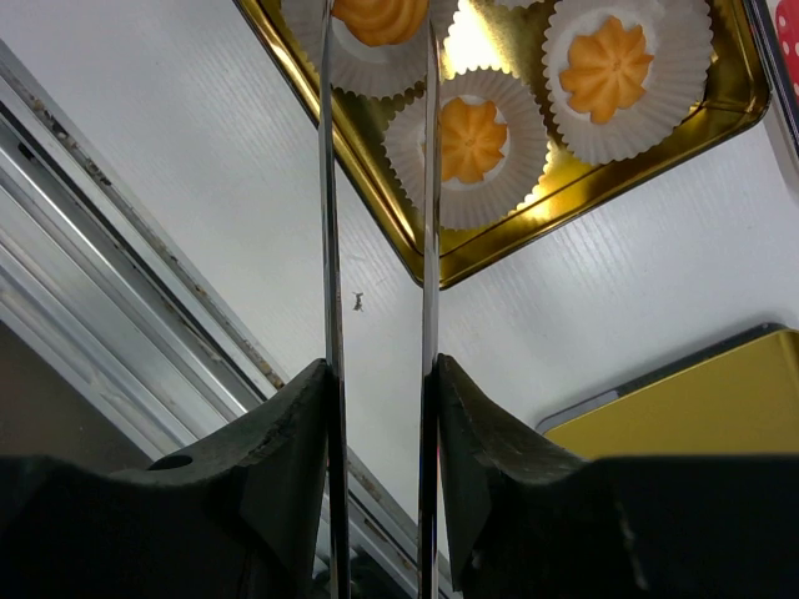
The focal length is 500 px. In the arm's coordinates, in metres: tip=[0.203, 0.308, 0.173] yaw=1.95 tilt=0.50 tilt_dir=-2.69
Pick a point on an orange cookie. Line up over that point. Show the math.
Orange cookie: at (606, 74)
Where the gripper would land: (398, 269)
Error right in the image ≈ 0.096 m
Error up in the image ≈ 0.088 m
Image right, in the arm's axes = (cos(yaw), sin(yaw)) = (cos(1.95), sin(1.95)) = (-0.370, 0.929)
Image up, in the arm's axes = (-sin(yaw), cos(yaw)) = (-0.929, -0.370)
Move = error right · image right + error up · image up = 0.096 · (-0.370, 0.929) + 0.088 · (-0.929, -0.370) = (-0.117, 0.057) m
New position = tip + move = (0.203, 0.308) + (-0.117, 0.057) = (0.086, 0.365) m
Length of the move = √((-0.117)² + 0.057²) = 0.130 m
Already lined up (within 0.02 m)? 0.130 ≥ 0.02, so no
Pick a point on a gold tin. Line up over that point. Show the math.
Gold tin: at (501, 34)
Where the gripper would land: (398, 269)
Error right in the image ≈ 0.046 m
Error up in the image ≈ 0.103 m
Image right, in the arm's axes = (cos(yaw), sin(yaw)) = (cos(1.95), sin(1.95)) = (-0.370, 0.929)
Image up, in the arm's axes = (-sin(yaw), cos(yaw)) = (-0.929, -0.370)
Move = error right · image right + error up · image up = 0.046 · (-0.370, 0.929) + 0.103 · (-0.929, -0.370) = (-0.113, 0.005) m
New position = tip + move = (0.203, 0.308) + (-0.113, 0.005) = (0.090, 0.313) m
Length of the move = √((-0.113)² + 0.005²) = 0.113 m
Already lined up (within 0.02 m)? 0.113 ≥ 0.02, so no
